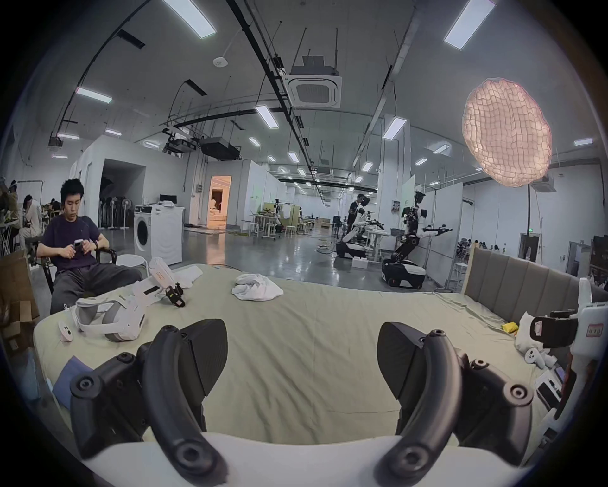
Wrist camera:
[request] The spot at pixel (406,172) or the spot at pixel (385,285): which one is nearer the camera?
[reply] the spot at pixel (385,285)
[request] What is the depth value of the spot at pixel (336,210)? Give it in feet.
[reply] 22.9 ft
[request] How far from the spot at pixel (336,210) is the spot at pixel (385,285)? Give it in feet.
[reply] 16.0 ft
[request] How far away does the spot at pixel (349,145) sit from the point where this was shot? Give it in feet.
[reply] 21.2 ft
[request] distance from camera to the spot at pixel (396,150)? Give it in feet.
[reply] 17.0 ft
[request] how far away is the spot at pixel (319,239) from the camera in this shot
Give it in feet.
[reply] 20.3 ft
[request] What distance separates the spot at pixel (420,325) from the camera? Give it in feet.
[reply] 2.0 ft
